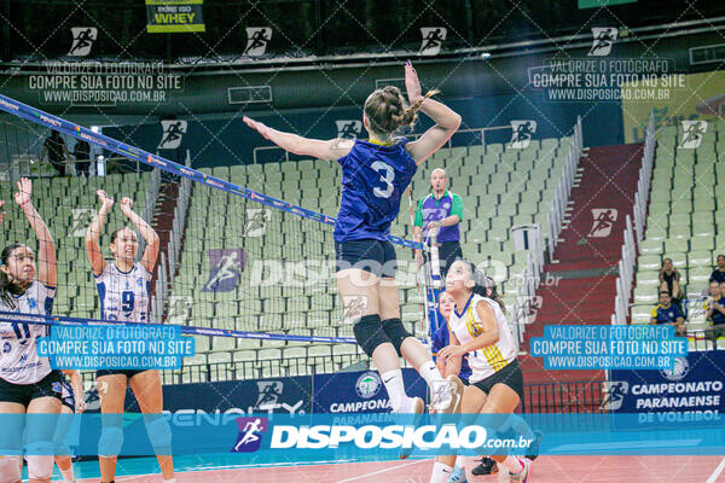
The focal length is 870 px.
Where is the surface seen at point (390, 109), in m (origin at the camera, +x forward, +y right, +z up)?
(4.55, 0.15, 0.69)

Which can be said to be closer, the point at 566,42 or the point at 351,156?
the point at 351,156

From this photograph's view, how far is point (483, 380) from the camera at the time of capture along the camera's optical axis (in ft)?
20.2

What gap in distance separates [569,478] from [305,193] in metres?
10.4

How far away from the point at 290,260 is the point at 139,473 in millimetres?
5706

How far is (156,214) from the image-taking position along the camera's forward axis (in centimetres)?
1644

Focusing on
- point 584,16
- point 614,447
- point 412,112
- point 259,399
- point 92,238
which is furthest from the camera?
point 584,16

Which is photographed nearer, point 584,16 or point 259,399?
point 259,399

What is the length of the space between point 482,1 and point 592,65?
9.22 feet

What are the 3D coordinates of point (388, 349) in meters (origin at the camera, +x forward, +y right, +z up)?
(4.44, 0.13, -0.55)

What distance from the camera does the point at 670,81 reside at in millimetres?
18578

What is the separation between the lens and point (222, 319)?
1378 cm

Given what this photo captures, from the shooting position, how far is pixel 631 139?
1961 centimetres

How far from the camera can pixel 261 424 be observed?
11383 millimetres

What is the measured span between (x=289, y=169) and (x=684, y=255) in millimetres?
7998

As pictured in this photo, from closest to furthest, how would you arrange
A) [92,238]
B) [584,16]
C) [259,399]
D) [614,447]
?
[92,238] → [614,447] → [259,399] → [584,16]

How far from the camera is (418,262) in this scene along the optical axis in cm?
947

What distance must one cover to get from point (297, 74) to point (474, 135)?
425 cm

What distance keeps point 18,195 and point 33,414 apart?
52.8 inches

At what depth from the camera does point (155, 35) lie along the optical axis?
63.2 feet

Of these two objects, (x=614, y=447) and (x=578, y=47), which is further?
(x=578, y=47)

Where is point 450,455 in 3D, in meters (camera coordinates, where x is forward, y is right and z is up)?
(5.34, 0.54, -1.31)

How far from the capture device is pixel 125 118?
800 inches
